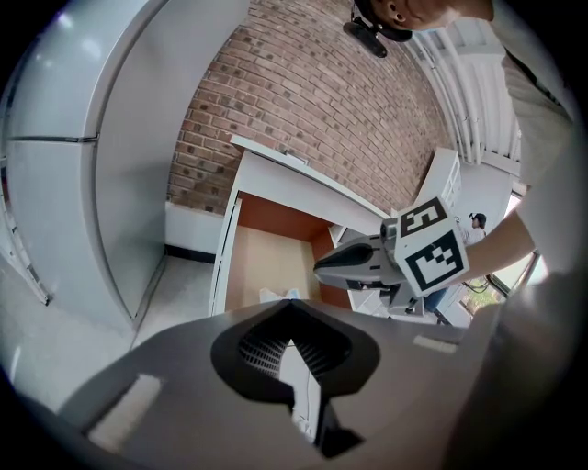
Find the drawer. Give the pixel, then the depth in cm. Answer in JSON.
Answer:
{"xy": [262, 262], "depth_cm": 36.1}

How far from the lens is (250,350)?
61 millimetres

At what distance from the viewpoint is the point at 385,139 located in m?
0.896

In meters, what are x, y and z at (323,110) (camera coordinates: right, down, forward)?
(0.195, -0.752, 0.674)

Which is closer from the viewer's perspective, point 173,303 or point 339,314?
point 339,314

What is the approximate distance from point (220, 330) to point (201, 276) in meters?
0.923

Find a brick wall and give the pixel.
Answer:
[303,100]

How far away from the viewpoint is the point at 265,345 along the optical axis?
74 millimetres

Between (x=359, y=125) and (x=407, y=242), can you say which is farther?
(x=359, y=125)

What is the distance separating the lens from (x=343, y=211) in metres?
0.361

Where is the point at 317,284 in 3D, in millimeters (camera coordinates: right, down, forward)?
(78, 157, 408)

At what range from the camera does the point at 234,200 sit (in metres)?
0.278

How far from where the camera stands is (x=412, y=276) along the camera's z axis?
10.8 cm

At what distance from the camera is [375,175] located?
41.04 inches

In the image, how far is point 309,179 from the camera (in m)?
0.287

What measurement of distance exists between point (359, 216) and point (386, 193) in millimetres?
1138

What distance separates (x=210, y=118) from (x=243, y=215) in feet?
2.058

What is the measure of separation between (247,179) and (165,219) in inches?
30.23

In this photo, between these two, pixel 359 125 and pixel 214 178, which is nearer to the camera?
pixel 214 178
